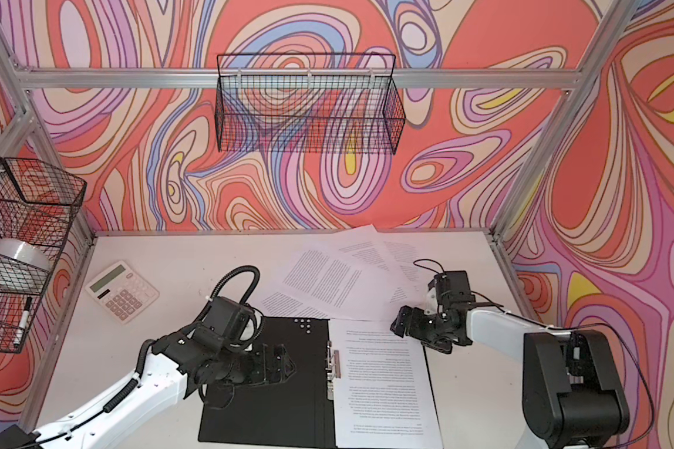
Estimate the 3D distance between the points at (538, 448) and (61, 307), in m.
1.068
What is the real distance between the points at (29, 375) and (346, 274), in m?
0.801
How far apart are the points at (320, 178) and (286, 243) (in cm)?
22.4
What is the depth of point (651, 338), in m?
0.768
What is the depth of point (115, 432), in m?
0.481
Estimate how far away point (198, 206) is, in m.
1.209
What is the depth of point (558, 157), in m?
1.033
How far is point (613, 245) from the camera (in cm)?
85.6
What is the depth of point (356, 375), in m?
0.953
